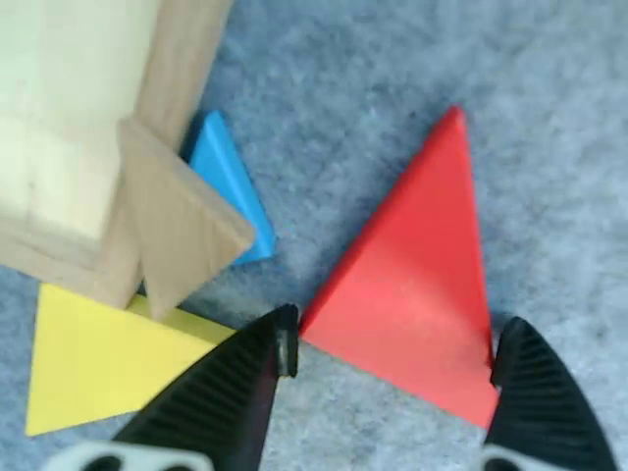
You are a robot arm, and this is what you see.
What distance is the small light blue triangle @ <227, 177> from the camera at?
Answer: 9.6 centimetres.
Quick check: how far is the point at <330, 228> from the small light blue triangle @ <227, 177>?
Answer: 2.9 centimetres.
What is the true 3D distance from the bare-wood triangle @ <183, 221> to the point at <106, 331>?
Answer: 4.9 centimetres.
i need the depth for the yellow triangle @ <97, 358>
Answer: 12.6 centimetres.
